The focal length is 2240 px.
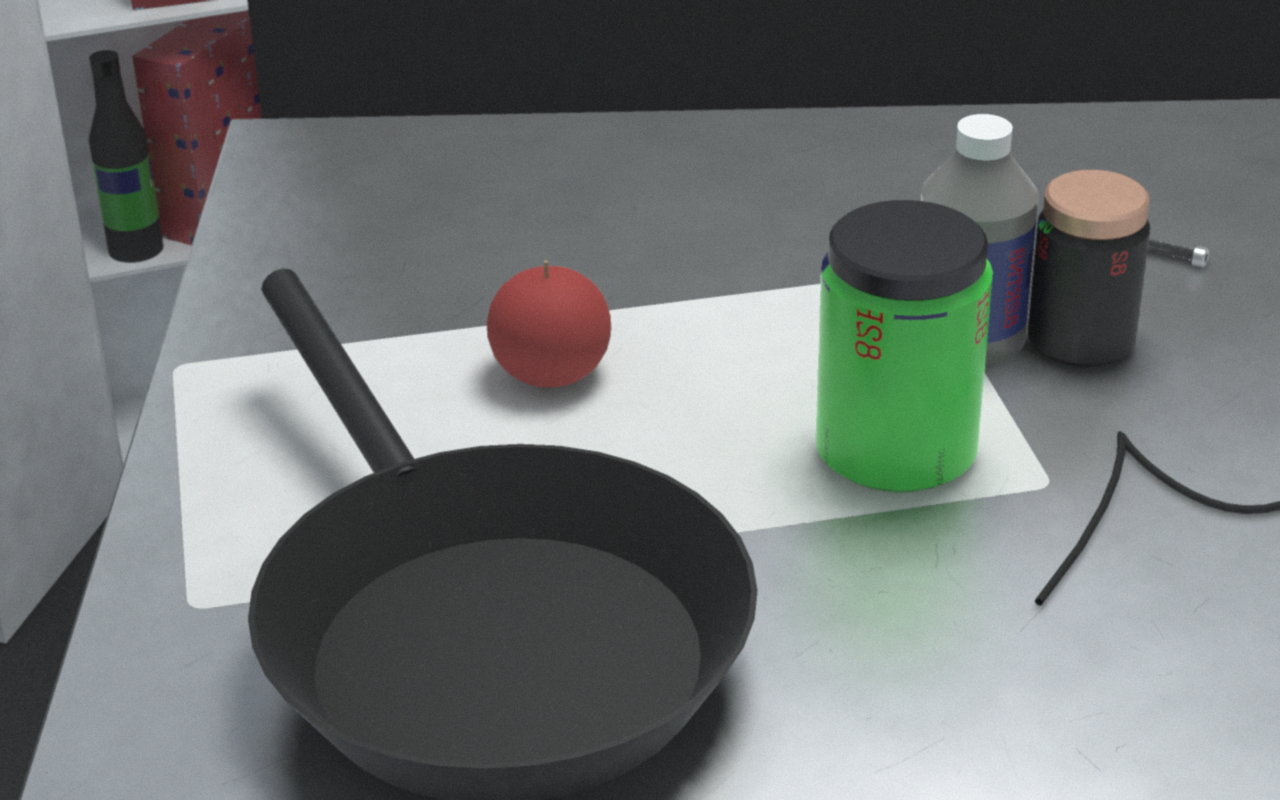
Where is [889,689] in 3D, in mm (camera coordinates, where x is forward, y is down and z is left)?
(1062, 138, -119)

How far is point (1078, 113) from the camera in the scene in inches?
60.94

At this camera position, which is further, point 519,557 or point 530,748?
point 519,557

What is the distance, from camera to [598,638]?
109.0 centimetres

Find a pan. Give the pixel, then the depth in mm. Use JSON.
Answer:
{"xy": [493, 603], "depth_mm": 1113}

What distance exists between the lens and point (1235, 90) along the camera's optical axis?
5.722ft

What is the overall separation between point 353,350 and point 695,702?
0.412 m

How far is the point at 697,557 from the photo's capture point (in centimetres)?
110.8

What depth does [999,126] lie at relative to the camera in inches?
48.79

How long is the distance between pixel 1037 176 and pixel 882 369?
0.384m

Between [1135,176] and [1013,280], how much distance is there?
0.251 m

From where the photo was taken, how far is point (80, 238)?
2366 millimetres

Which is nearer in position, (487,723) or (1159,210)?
(487,723)

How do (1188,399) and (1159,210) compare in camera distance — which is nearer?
(1188,399)

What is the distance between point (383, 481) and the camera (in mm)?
1137

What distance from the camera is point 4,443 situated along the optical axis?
7.468ft

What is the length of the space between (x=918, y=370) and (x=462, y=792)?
12.84 inches

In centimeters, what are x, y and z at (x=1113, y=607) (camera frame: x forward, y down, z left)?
(110.9, 10.3, -23.5)
